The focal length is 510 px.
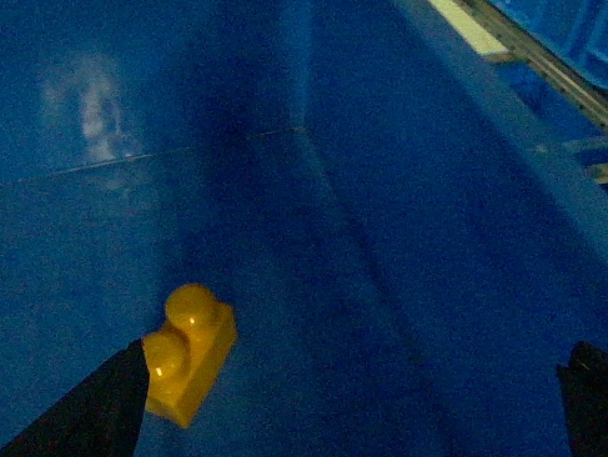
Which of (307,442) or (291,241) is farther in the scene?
(291,241)

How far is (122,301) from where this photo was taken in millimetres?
329

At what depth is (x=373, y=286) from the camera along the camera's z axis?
1.110 feet

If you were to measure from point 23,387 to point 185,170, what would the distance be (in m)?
0.192

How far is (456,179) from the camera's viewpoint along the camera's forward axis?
0.718ft

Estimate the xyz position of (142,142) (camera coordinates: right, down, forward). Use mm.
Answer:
(-127, -67, 403)

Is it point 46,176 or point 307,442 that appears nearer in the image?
point 307,442

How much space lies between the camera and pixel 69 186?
392 mm

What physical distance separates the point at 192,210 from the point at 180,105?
0.081 metres

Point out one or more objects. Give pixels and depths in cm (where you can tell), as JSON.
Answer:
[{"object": "yellow block", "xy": [187, 348], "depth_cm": 25.5}, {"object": "deep blue bin", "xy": [435, 257]}]

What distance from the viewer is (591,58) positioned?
1.719 feet

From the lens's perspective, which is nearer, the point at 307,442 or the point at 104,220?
the point at 307,442

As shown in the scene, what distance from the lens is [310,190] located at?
1.294 ft

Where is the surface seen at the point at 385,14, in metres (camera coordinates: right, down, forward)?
(0.040, -0.106, 0.255)

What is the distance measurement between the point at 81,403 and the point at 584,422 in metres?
0.091

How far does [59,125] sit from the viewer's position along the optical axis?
0.373 meters

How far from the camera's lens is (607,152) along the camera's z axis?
0.570 metres

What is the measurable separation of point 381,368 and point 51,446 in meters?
0.250
